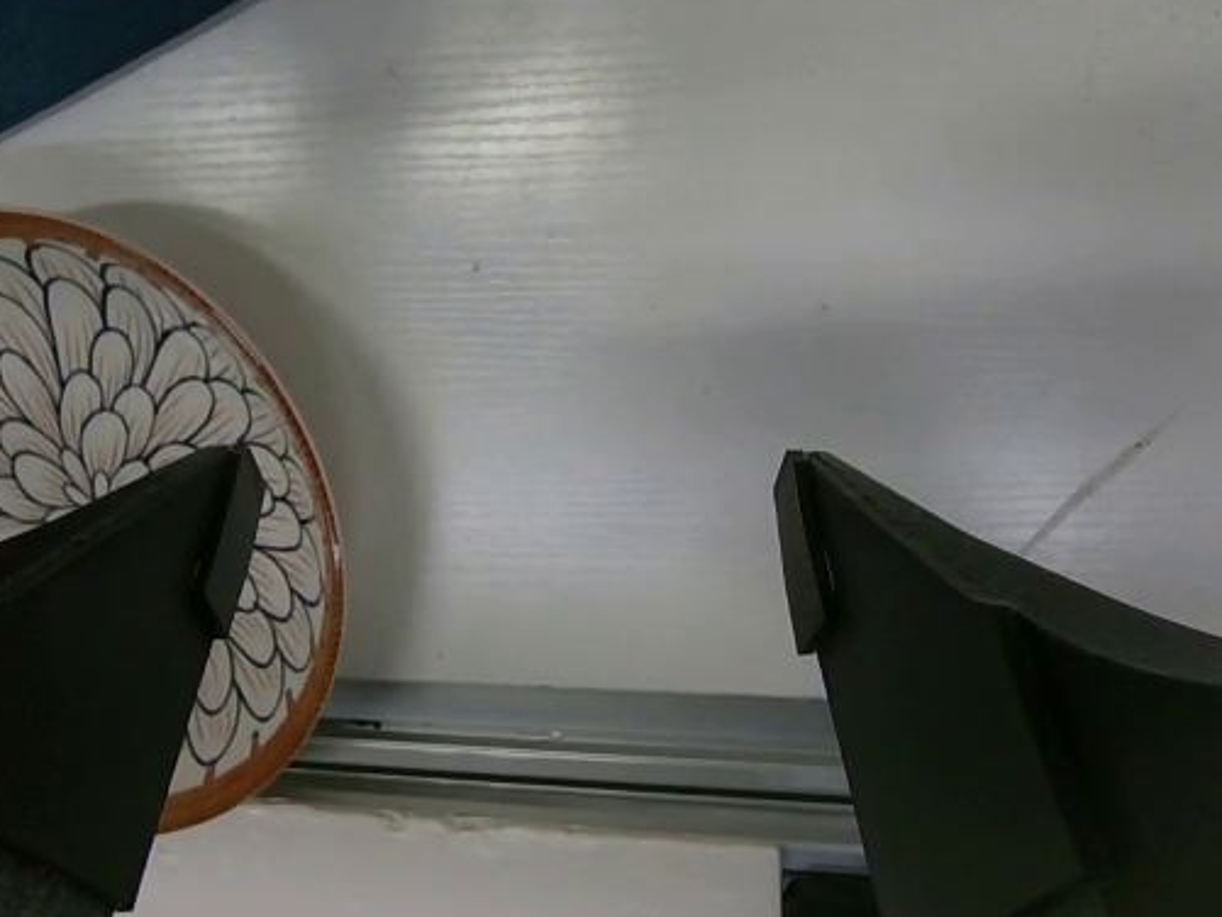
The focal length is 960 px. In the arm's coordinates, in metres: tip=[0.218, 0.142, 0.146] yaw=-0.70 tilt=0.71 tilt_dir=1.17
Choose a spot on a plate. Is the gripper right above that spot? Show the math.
Plate: at (18, 430)
Where the gripper would land: (647, 329)
Gap right in the picture ≈ -0.211 m
Gap up in the picture ≈ -0.043 m
Picture right, in the arm's axes = (cos(yaw), sin(yaw)) = (cos(-0.70), sin(-0.70)) = (0.765, -0.644)
Picture up, in the arm's axes = (-sin(yaw), cos(yaw)) = (0.644, 0.765)
Move = gap right * picture right + gap up * picture up = -0.211 * (0.765, -0.644) + (-0.043) * (0.644, 0.765) = (-0.189, 0.103) m
New position = tip + move = (0.218, 0.142) + (-0.189, 0.103) = (0.029, 0.245) m
Length of the move = sqrt((-0.189)^2 + 0.103^2) = 0.215 m
Lined up (within 0.02 m)? 0.215 >= 0.02, so no
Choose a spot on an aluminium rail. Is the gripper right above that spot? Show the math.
Aluminium rail: at (554, 735)
Where the gripper would land: (647, 329)
Gap right in the picture ≈ -0.027 m
Gap up in the picture ≈ -0.135 m
Picture right, in the arm's axes = (cos(yaw), sin(yaw)) = (cos(-0.70), sin(-0.70)) = (0.765, -0.644)
Picture up, in the arm's axes = (-sin(yaw), cos(yaw)) = (0.644, 0.765)
Move = gap right * picture right + gap up * picture up = -0.027 * (0.765, -0.644) + (-0.135) * (0.644, 0.765) = (-0.108, -0.086) m
New position = tip + move = (0.218, 0.142) + (-0.108, -0.086) = (0.110, 0.056) m
Length of the move = sqrt((-0.108)^2 + (-0.086)^2) = 0.138 m
Lined up (within 0.02 m)? 0.138 >= 0.02, so no
